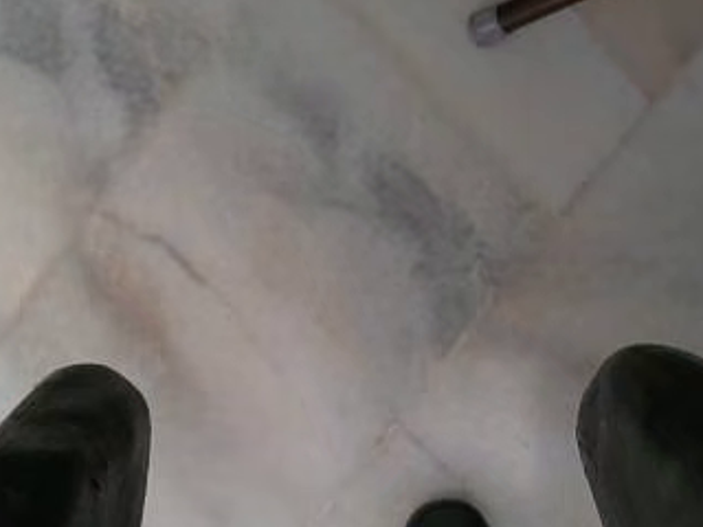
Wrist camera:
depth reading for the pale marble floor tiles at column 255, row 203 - 664 mm.
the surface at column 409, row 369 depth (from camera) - 644 mm.
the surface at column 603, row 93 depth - 668 mm.
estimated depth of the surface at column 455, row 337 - 646 mm.
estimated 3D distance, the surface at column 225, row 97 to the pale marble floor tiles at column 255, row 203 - 83 mm.
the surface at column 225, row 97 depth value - 675 mm.
